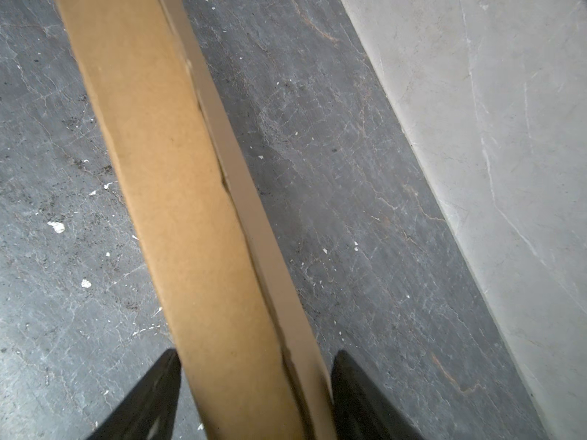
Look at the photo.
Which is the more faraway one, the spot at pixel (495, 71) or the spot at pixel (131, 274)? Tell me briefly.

The spot at pixel (495, 71) is further.

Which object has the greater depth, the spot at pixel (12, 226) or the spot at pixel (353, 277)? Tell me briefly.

The spot at pixel (353, 277).

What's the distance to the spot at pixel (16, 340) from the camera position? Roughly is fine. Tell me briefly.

6 inches from the camera.

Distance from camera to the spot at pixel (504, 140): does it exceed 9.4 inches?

yes

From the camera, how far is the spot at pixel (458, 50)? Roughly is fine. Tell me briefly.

Depth: 16 inches.

